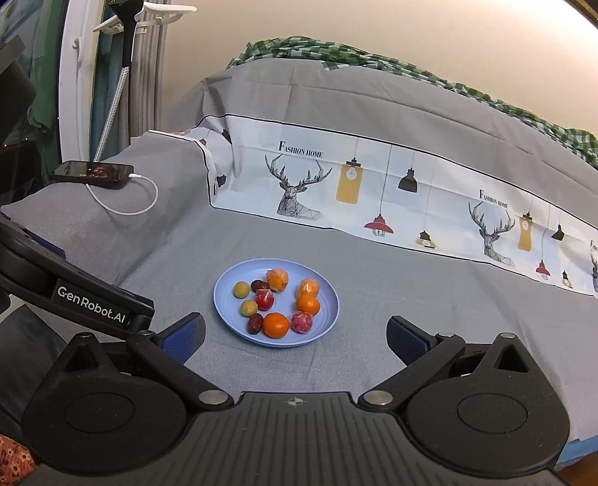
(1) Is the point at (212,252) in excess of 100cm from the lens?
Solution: No
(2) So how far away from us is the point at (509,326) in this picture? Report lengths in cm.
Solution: 44.6cm
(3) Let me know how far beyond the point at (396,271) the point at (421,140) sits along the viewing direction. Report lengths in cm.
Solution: 11.8cm
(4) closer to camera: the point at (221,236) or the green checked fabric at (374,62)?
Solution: The point at (221,236)
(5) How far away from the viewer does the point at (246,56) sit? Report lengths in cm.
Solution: 78.2cm
